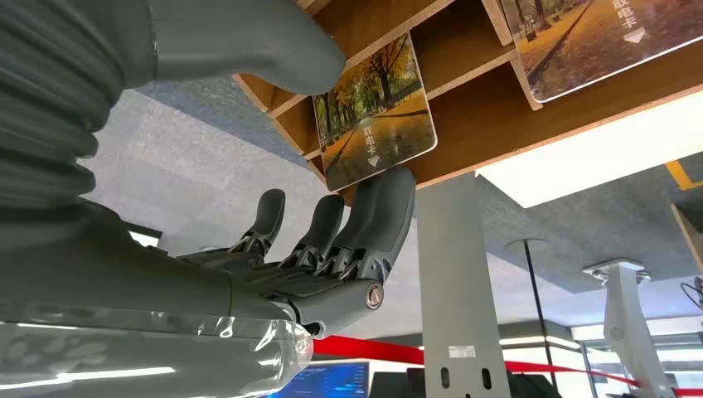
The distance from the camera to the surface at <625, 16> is 86 mm.
